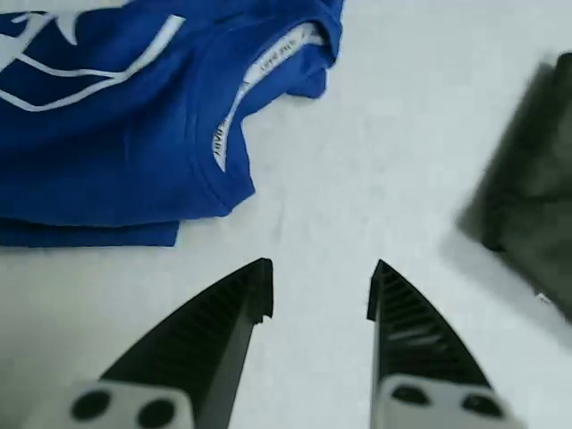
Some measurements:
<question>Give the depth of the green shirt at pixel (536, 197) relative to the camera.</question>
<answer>23.2cm</answer>
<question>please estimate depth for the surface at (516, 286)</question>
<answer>24.8cm</answer>
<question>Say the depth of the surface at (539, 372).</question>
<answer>24.0cm</answer>
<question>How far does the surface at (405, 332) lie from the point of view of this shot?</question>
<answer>9.6cm</answer>
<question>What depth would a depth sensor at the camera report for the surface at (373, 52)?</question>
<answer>25.6cm</answer>
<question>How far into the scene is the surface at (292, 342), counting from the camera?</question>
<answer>21.4cm</answer>
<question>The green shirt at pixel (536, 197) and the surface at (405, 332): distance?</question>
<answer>18.0cm</answer>
